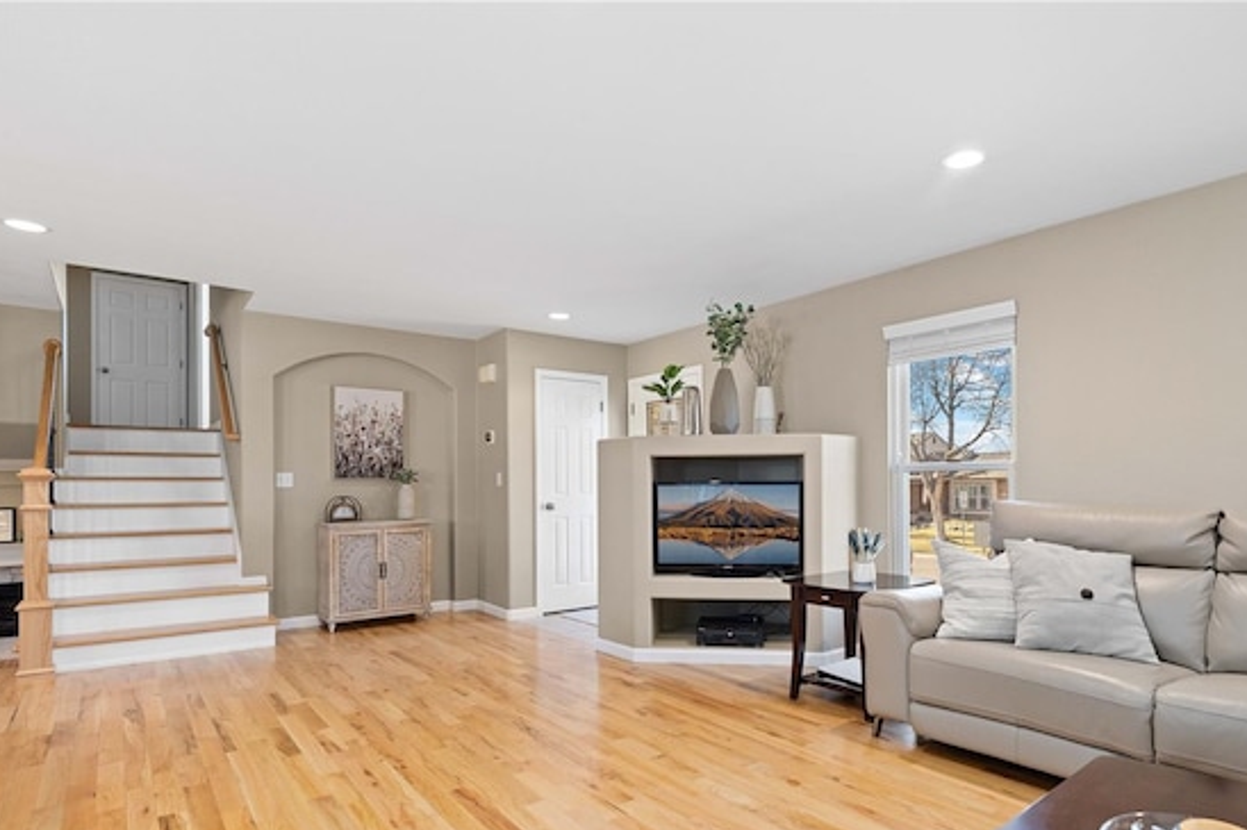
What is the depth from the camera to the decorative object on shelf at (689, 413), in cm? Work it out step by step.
Edges: (690, 384), (691, 435)
Actual span parallel to the image plane ≈ 34.2 cm
Apparent span = sqrt((691 - 690)^2 + (435 - 384)^2) = 51 px
Focal length ≈ 730 px
Depth = focal length * actual span / apparent span = 730 * 34.2 / 51 = 489.5 cm
